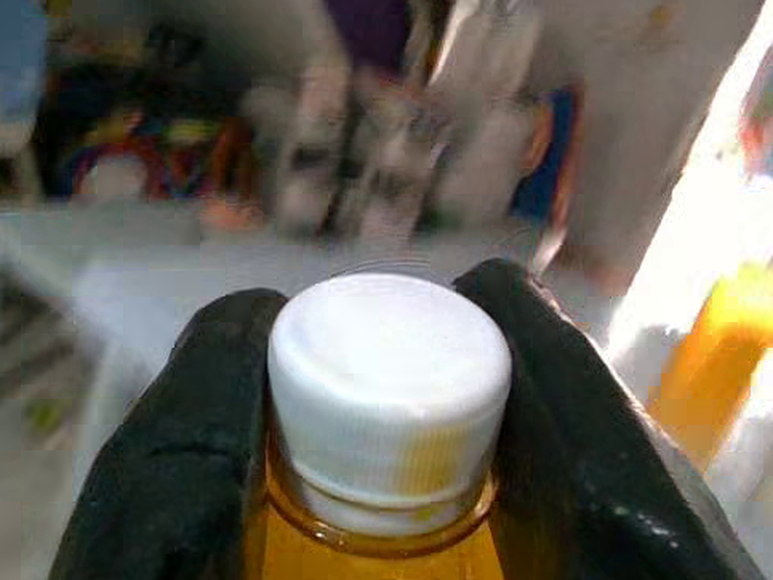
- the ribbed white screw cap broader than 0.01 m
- yes
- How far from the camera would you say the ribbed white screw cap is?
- 0.065 m
